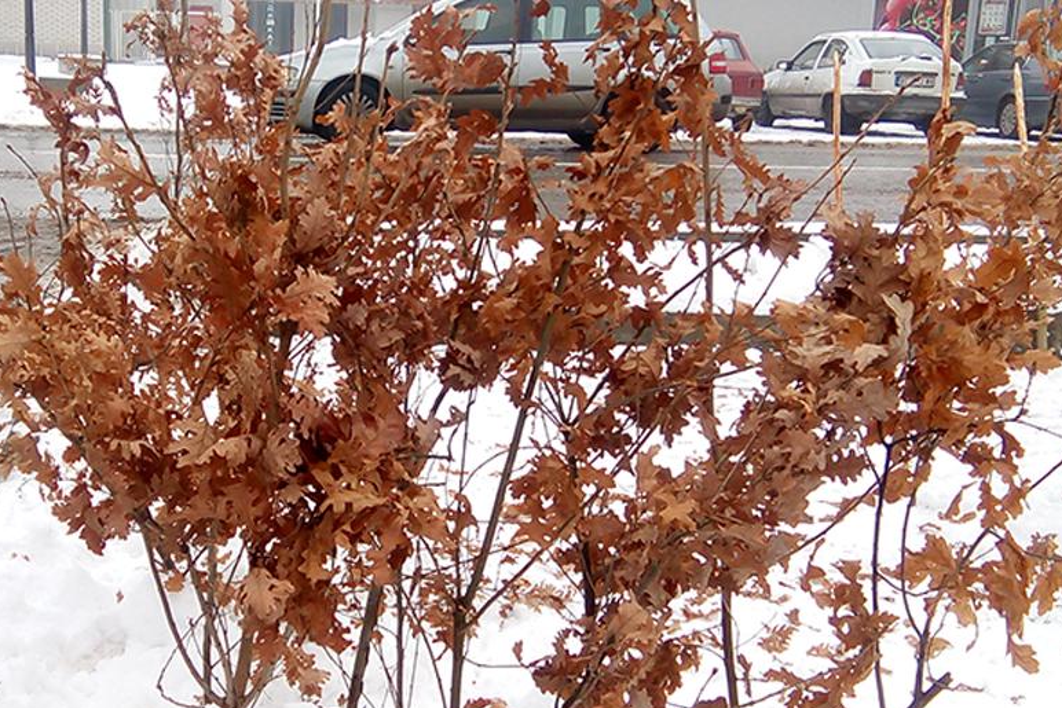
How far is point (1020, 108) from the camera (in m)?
5.39
